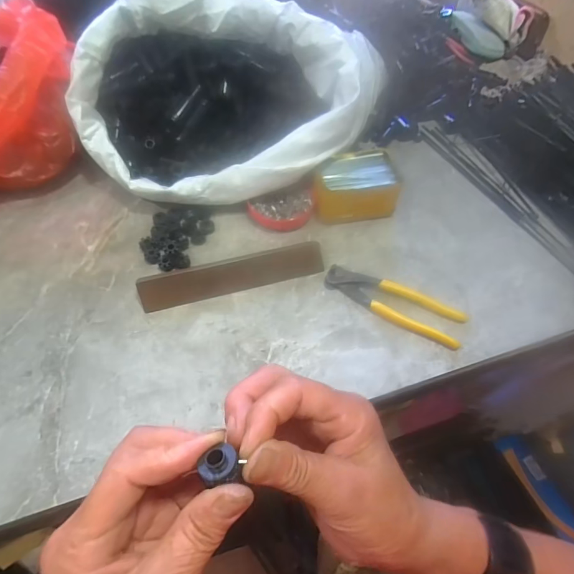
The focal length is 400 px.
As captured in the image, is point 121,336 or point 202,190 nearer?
point 121,336

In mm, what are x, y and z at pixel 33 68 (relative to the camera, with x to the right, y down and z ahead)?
(-301, -260, 472)

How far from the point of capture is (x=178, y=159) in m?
0.542

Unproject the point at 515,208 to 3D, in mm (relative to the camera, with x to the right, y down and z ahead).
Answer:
(331, -114, 575)

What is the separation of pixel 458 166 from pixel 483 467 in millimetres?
875

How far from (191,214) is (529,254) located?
0.449 meters

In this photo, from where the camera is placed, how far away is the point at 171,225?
0.510 metres

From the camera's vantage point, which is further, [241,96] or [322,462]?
[241,96]

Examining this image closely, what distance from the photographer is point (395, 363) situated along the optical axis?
0.427 meters

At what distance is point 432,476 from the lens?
1.082 m

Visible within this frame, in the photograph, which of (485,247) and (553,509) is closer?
(485,247)

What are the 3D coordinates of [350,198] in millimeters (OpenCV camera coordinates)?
(86, -119, 533)

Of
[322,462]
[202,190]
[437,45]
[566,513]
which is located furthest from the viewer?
[566,513]

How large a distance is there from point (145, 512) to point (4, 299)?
1.192 ft

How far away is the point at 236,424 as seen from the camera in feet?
0.681

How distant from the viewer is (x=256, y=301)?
0.466 meters

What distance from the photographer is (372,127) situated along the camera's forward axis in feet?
2.154

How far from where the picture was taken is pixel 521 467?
1104 millimetres

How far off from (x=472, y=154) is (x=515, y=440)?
0.880 m

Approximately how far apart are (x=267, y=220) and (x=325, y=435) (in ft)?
1.182

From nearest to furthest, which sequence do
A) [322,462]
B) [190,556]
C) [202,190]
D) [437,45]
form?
[190,556]
[322,462]
[202,190]
[437,45]

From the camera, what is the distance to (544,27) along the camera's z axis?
71.0cm

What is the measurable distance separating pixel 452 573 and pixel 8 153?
1.997ft
